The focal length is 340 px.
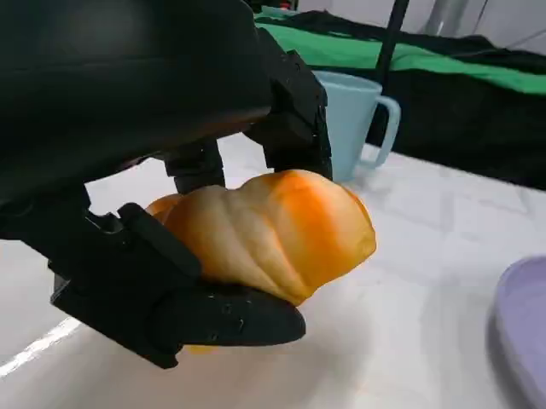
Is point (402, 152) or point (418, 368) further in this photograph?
point (402, 152)

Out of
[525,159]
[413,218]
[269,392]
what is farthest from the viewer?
[525,159]

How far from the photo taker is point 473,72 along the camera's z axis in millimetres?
618

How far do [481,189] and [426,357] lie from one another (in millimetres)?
301

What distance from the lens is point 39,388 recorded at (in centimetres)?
13.9

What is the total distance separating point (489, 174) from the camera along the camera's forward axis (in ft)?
2.060

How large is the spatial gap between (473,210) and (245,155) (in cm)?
25.7

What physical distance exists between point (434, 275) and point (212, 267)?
0.657 ft

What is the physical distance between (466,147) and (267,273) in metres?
0.655

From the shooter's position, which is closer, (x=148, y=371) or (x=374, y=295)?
(x=148, y=371)

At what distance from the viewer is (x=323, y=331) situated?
0.614ft

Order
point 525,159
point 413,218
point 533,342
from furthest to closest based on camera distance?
point 525,159, point 413,218, point 533,342

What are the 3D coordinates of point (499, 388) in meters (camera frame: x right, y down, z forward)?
(0.112, 0.093, 0.168)

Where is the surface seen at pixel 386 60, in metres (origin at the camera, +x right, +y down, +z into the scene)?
(0.195, -0.264, 0.601)

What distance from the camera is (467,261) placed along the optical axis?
0.876 feet

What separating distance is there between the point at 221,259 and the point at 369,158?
37.7 centimetres

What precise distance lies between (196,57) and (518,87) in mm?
709

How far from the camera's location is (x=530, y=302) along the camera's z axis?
211mm

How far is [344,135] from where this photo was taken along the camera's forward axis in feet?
1.087

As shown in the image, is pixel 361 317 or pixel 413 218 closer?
pixel 361 317

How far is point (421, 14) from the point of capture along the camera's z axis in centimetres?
135.2

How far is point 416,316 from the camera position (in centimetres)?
20.6

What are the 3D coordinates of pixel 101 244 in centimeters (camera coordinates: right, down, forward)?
(-4.0, 0.9, 7.6)
